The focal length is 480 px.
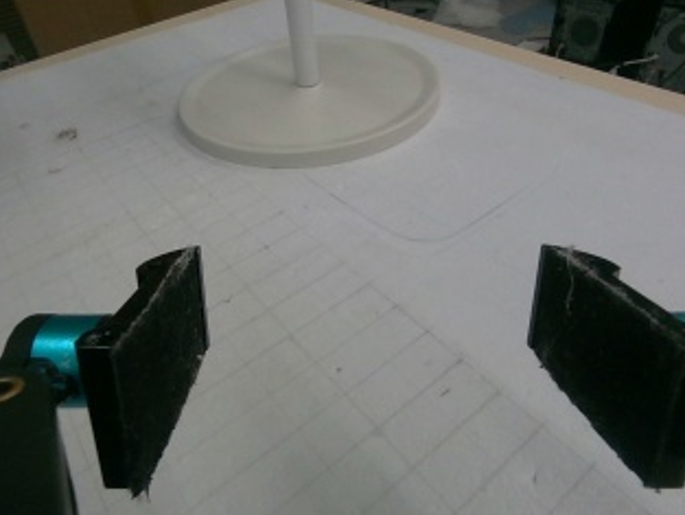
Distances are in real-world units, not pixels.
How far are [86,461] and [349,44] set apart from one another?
38.8 cm

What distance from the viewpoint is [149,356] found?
0.08 meters

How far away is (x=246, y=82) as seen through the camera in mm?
394

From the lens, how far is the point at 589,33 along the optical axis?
4.677 feet

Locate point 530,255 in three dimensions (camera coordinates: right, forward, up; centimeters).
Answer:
(9.5, 24.5, 0.1)

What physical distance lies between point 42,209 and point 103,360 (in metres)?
0.29

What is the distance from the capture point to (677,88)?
1425 millimetres

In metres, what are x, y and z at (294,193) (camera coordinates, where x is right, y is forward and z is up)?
(-0.030, 0.293, 0.039)

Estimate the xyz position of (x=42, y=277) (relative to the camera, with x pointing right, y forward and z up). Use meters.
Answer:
(-0.166, 0.254, -0.011)

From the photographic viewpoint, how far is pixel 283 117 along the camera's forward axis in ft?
1.13

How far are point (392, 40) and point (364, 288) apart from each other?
1.069 ft

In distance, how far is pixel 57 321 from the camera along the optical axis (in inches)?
3.05

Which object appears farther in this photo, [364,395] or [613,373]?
[364,395]

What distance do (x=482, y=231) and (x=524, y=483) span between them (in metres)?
0.13

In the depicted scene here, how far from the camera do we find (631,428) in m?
0.07

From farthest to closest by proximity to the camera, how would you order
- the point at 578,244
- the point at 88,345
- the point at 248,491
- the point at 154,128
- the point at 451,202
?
the point at 154,128, the point at 451,202, the point at 578,244, the point at 248,491, the point at 88,345

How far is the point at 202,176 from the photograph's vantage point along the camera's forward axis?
314 mm

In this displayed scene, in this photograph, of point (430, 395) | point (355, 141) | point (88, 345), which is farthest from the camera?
point (355, 141)

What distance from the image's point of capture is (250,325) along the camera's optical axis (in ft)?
0.73

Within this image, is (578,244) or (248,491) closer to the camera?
(248,491)

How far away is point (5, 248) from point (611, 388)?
314mm

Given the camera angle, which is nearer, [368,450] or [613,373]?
[613,373]

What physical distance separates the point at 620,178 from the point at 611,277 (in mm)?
238
